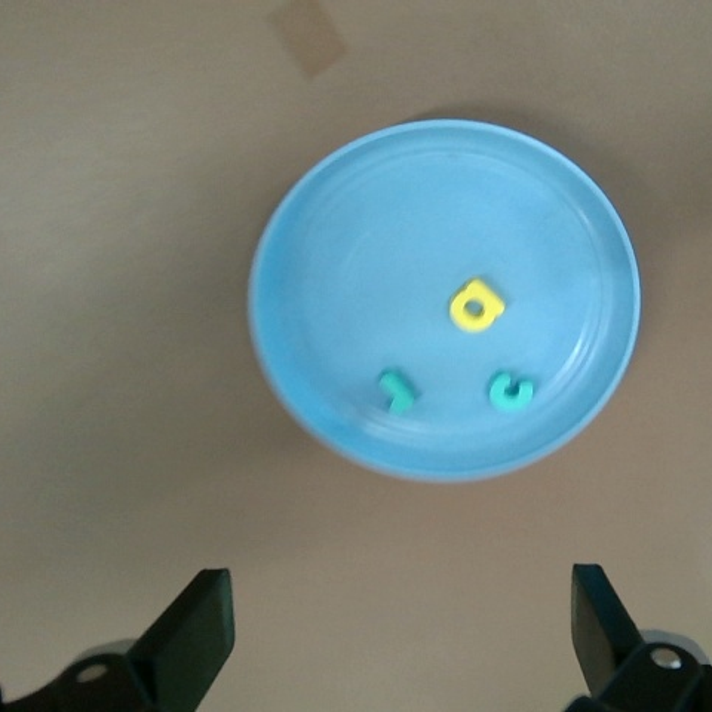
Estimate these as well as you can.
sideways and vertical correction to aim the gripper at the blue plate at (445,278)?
Right 1.2 cm, up 9.4 cm.
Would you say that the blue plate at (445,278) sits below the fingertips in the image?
No.
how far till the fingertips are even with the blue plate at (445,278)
About 14.7 cm.
